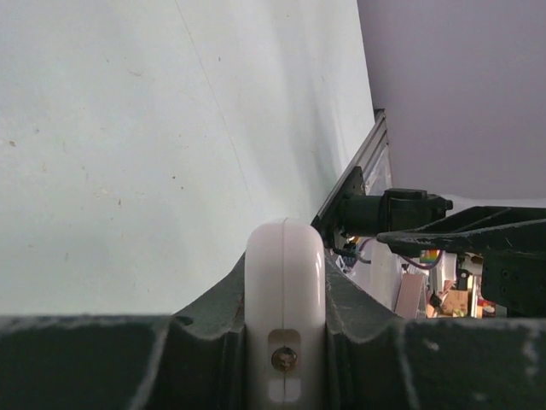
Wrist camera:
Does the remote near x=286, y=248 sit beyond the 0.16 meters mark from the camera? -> no
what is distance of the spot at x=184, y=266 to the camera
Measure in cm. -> 28.8 centimeters
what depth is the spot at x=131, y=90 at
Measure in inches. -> 9.6 inches
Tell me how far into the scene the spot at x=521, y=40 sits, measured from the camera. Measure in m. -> 0.573 meters
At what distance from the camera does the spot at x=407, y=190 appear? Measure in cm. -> 49.3 centimeters
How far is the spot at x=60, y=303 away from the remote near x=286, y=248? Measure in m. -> 0.183 meters
